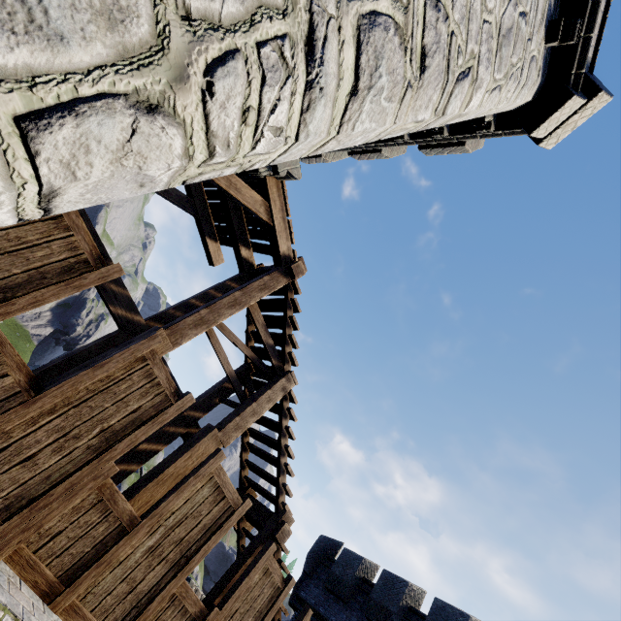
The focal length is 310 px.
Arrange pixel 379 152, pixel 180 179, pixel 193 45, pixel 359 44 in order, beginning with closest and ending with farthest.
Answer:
pixel 193 45
pixel 180 179
pixel 359 44
pixel 379 152

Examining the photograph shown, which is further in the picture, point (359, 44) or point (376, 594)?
point (376, 594)

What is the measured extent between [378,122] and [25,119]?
2192 mm

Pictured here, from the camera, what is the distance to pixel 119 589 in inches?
146

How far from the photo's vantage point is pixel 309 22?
5.10ft

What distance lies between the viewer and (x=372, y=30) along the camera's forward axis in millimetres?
1925

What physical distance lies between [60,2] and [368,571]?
1930 centimetres

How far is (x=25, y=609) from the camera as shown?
283cm

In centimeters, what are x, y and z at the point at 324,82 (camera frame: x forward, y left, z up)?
(174, -8, 128)

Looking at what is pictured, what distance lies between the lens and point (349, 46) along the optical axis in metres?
1.81

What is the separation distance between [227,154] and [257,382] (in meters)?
6.31

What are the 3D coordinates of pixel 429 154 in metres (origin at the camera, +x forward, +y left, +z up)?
(9.70, -3.71, 4.87)

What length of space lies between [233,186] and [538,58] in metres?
5.58

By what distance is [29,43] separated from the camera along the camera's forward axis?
2.84 feet

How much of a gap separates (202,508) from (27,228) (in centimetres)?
408

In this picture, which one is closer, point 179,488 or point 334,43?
point 334,43

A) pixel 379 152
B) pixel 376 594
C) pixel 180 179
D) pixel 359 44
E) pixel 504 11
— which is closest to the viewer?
pixel 180 179

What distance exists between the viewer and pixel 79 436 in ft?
11.2

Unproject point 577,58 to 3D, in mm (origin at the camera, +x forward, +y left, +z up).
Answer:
(5887, -5068, 4774)

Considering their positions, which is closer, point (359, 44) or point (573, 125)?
point (359, 44)

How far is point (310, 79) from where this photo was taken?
1.65 m

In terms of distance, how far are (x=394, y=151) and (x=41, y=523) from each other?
12070 millimetres

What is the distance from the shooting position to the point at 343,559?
1506cm
